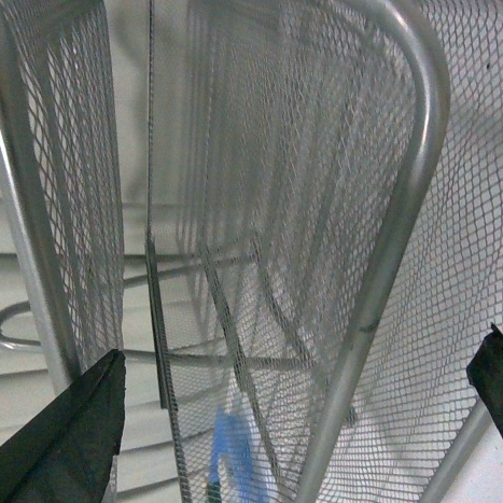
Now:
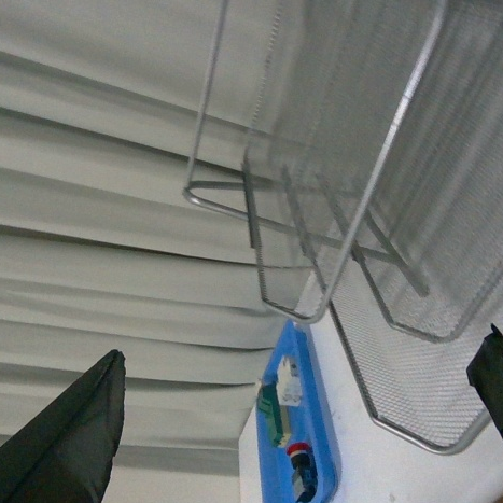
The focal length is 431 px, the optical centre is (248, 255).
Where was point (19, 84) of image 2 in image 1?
out of view
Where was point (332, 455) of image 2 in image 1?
out of view
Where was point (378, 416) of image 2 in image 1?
out of view
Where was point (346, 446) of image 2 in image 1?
out of view
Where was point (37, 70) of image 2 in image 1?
out of view
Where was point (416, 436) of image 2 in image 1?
out of view
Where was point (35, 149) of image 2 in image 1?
out of view
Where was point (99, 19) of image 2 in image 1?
out of view
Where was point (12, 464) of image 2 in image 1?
on the gripper
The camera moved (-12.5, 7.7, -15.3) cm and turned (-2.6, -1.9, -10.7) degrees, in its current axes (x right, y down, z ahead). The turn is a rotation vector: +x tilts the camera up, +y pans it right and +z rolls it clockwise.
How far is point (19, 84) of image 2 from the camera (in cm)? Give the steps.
Same point in image 1: out of view, so can't triangulate
Depth ≈ 51.3 cm
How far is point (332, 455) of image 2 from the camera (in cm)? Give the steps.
Same point in image 1: out of view, so can't triangulate
Depth ≈ 59.5 cm
